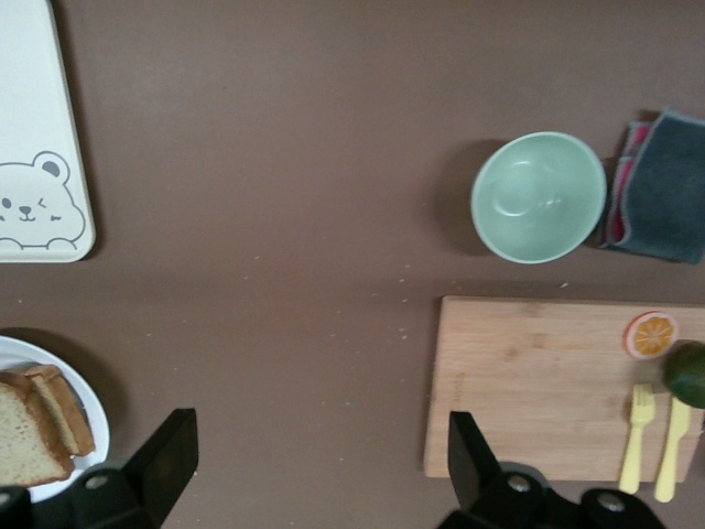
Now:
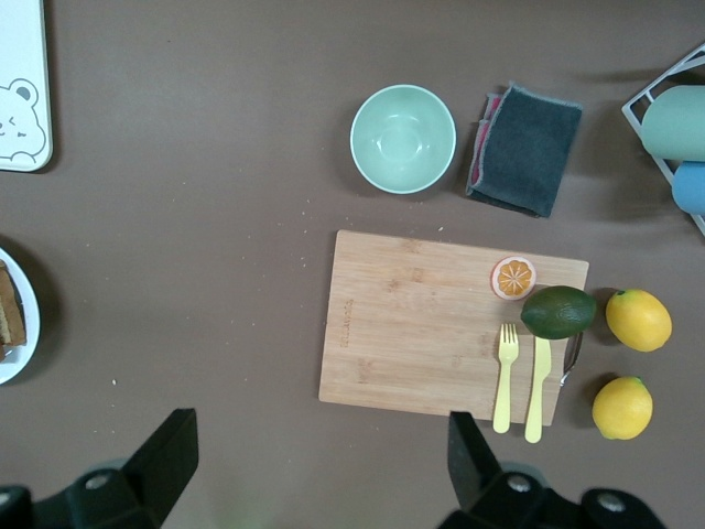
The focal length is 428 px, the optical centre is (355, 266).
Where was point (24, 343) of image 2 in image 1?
[94, 449]
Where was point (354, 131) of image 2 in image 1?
[476, 194]
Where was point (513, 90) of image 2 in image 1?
[666, 117]
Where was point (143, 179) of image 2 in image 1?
[207, 256]
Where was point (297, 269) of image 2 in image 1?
[397, 342]
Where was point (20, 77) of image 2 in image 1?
[45, 150]
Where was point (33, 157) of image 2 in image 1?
[73, 242]
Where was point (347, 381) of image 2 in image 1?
hidden
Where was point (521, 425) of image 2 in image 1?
[651, 484]
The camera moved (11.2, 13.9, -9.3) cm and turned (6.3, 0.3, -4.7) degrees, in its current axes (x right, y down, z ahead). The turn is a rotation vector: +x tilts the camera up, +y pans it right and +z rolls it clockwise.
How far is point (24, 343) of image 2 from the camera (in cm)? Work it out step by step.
In image 1: (94, 449)
Lens distortion: small
With the camera's turn undone = (94, 449) rotated by (-6.3, -0.3, 4.7) degrees = (60, 484)
Parallax in y = 484 - 343 = 141 px
Pixels from centre = 484 - 266 = 218 px
Depth = (focal length * move down - pixels from centre * move ahead) / parallax = (428 * 13.9 - 218 * (-9.3)) / 141 = (5949.2 - (-2027.4)) / 141 = 7976.6 / 141 = 56.6 cm
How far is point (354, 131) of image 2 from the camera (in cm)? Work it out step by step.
In image 1: (476, 194)
Lens distortion: small
With the camera's turn undone = (476, 194) rotated by (-6.3, -0.3, 4.7) degrees = (476, 252)
Parallax in x = 476 - 354 = 122 px
Pixels from centre = 476 - 355 = 121 px
Depth = (focal length * move right - pixels from centre * move ahead) / parallax = (428 * 11.2 - 121 * (-9.3)) / 122 = (4793.6 - (-1125.3)) / 122 = 5918.9 / 122 = 48.5 cm
